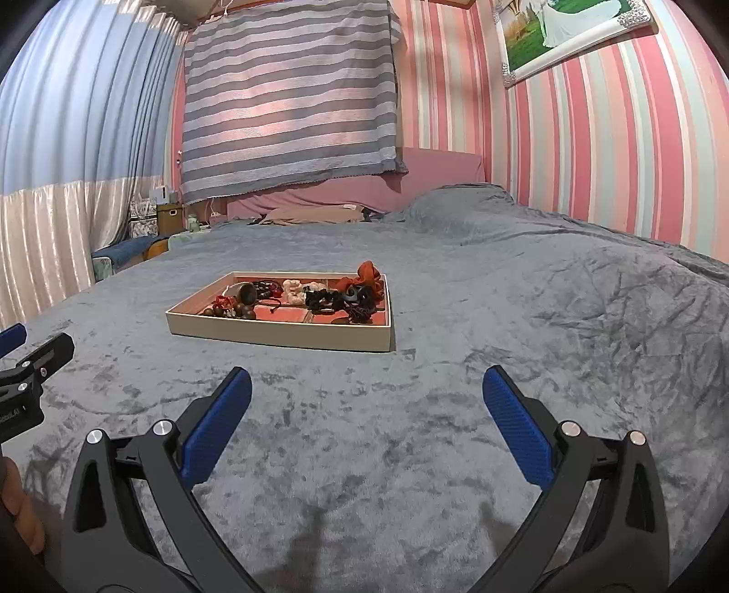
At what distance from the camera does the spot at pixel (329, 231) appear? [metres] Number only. 1.33
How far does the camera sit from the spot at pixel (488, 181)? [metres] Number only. 1.95
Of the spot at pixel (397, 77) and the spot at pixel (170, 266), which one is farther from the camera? spot at pixel (397, 77)
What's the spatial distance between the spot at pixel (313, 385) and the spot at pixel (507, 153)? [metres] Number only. 1.97
